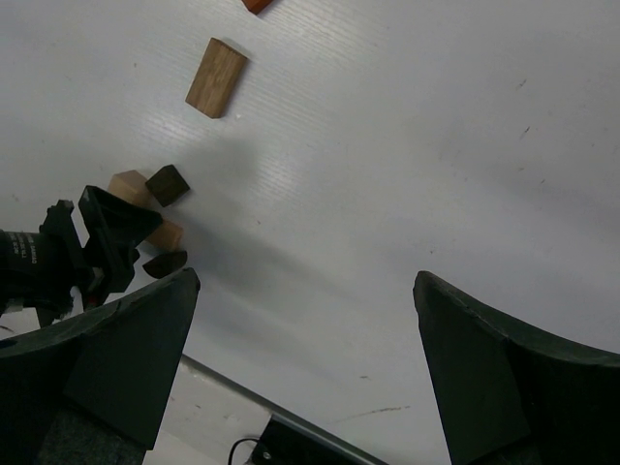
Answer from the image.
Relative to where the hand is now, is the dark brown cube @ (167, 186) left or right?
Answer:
The dark brown cube @ (167, 186)? left.
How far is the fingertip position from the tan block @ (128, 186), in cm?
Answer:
28.0 cm.
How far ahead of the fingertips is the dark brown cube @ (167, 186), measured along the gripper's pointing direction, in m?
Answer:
Roughly 0.186 m.
